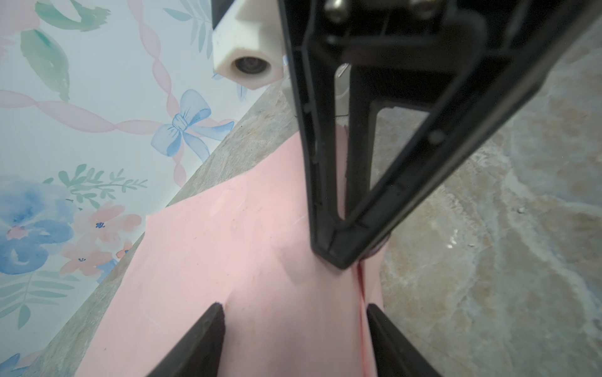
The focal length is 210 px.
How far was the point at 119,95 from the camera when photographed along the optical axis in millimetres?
387

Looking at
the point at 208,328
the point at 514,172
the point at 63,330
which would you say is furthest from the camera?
the point at 63,330

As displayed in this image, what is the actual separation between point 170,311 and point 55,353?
1.396 ft

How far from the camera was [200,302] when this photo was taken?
0.374ft

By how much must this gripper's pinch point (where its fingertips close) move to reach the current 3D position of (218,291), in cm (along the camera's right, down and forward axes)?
(-4.0, -0.3, 1.7)

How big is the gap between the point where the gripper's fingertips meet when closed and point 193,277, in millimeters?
72

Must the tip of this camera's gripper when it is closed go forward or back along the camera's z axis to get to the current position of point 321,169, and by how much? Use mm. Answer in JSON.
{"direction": "back", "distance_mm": 24}

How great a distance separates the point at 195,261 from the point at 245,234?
0.045 meters

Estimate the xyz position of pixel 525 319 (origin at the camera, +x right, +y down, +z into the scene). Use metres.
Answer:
(0.111, 0.057, 0.101)

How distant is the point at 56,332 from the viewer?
402mm

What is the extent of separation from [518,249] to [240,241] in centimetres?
15.5

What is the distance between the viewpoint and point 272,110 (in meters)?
0.417

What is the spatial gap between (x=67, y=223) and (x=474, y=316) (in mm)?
575

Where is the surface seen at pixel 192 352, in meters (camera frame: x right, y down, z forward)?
(-0.033, 0.047, 0.066)

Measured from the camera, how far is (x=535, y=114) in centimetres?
15.1

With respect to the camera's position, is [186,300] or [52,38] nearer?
[186,300]

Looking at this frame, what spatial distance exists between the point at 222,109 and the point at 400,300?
1.648ft

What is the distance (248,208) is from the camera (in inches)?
5.22

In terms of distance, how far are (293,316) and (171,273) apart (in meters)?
0.111

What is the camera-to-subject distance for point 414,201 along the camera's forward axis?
0.056 meters

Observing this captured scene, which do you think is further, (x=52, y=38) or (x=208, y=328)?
(x=52, y=38)

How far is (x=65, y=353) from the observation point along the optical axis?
32.5 cm

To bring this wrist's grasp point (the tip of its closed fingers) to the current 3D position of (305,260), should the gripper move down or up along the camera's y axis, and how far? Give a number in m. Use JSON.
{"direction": "up", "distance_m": 0.025}

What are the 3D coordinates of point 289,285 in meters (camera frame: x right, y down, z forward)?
(-0.003, 0.034, 0.084)

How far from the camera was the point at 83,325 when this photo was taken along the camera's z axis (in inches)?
13.53

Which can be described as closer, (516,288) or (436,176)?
(436,176)

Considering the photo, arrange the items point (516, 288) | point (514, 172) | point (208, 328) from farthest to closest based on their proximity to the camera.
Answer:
point (514, 172) → point (516, 288) → point (208, 328)
